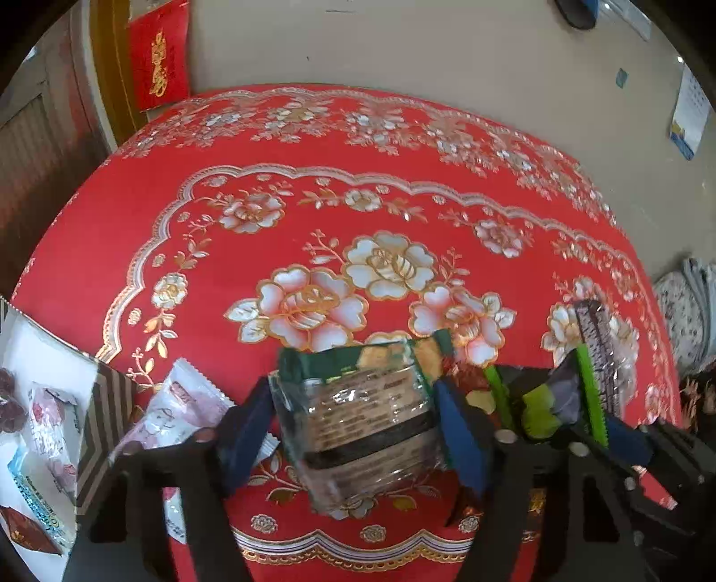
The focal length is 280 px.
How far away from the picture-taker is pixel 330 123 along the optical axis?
27.5cm

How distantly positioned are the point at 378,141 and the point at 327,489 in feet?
1.01

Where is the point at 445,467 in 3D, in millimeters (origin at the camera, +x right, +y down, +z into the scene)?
(45, 79, 115)

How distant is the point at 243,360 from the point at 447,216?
0.18 m

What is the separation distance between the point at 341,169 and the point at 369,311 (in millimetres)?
144

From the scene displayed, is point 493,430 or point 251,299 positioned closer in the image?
point 493,430

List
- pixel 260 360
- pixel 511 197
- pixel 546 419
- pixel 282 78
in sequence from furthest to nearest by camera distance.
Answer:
pixel 282 78
pixel 511 197
pixel 260 360
pixel 546 419

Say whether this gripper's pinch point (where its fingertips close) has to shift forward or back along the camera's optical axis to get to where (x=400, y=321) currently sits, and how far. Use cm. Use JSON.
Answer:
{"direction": "forward", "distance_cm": 2.5}

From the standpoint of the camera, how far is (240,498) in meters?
0.10

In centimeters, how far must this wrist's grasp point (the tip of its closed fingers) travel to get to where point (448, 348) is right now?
5.5

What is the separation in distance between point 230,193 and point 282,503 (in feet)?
0.72

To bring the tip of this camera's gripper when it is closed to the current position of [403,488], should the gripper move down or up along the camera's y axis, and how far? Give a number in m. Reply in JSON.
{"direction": "down", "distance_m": 0.052}

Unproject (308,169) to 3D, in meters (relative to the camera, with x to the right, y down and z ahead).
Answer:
(-0.040, -0.122, 0.219)

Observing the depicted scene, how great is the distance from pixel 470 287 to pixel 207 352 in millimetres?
168

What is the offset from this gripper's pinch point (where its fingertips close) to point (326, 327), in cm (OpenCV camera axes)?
(-1.5, -2.5, 1.8)

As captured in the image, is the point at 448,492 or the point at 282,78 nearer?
the point at 448,492

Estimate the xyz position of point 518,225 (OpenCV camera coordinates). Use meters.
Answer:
(0.156, -0.079, 0.219)

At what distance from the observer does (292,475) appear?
0.11m

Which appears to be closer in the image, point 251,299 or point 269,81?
point 251,299

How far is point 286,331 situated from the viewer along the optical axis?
144 millimetres

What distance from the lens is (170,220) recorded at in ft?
0.58

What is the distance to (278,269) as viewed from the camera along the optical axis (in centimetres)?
16.3

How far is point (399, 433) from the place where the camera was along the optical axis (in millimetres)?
104

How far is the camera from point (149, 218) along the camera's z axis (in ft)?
0.58

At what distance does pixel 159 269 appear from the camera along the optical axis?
15.4cm

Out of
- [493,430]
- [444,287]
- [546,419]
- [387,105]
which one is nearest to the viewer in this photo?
[493,430]

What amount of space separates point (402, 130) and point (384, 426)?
32.5 centimetres
